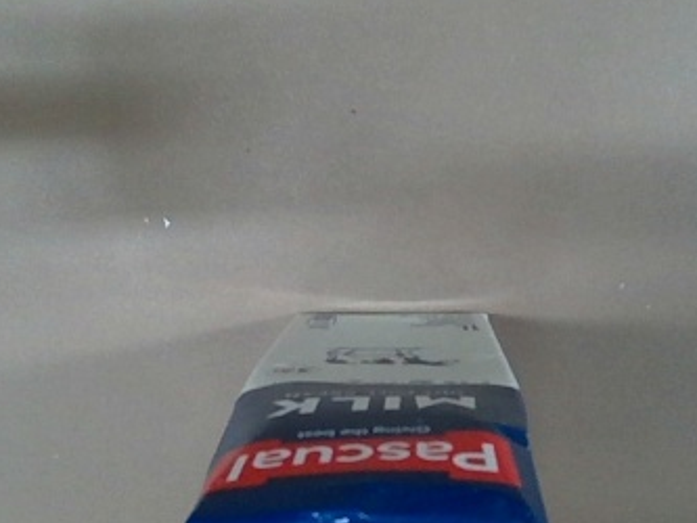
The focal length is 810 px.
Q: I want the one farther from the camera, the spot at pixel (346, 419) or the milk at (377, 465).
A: The spot at pixel (346, 419) is further.
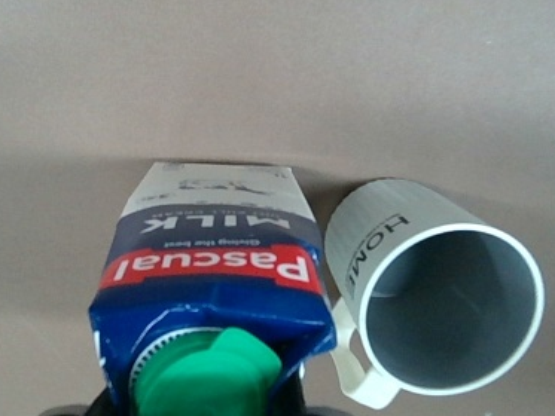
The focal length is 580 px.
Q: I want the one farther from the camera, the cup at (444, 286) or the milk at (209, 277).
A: The cup is further.
